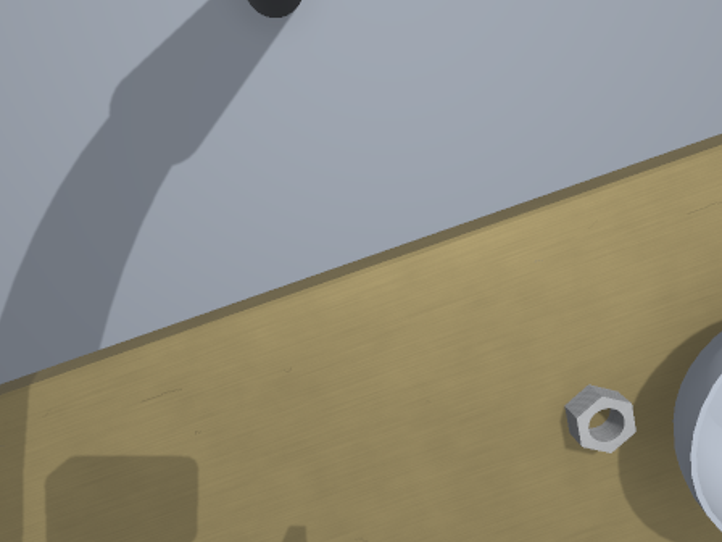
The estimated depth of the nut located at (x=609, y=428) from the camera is 359 mm.
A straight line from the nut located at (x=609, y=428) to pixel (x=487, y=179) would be 704 mm long.
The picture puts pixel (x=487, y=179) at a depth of 1018 mm.
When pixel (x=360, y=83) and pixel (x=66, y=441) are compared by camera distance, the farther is pixel (x=360, y=83).
